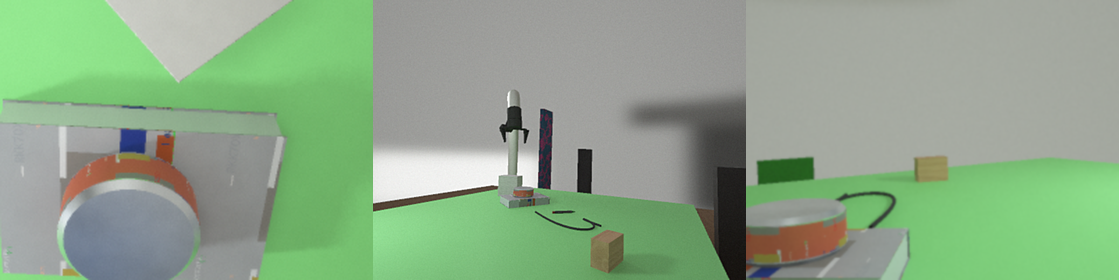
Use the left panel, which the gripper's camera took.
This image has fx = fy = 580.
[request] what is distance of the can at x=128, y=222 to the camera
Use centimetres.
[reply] 33.4
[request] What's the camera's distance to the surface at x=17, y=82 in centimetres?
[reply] 35.3
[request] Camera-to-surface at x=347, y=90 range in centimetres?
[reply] 37.3
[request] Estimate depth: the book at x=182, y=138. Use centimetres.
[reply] 34.9
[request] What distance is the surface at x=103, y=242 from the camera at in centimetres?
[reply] 34.2
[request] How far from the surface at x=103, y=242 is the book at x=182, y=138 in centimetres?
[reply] 7.7
